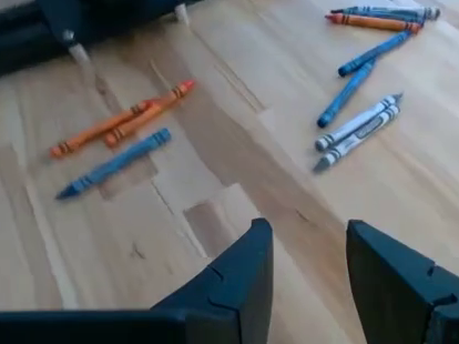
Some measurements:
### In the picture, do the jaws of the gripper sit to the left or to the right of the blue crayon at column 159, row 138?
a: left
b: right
b: right

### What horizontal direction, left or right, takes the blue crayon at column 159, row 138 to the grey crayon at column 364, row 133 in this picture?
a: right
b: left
a: right

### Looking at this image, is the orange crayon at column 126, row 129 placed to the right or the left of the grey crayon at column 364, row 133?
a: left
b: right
a: left

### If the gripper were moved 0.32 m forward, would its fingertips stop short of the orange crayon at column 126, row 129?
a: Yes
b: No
b: No

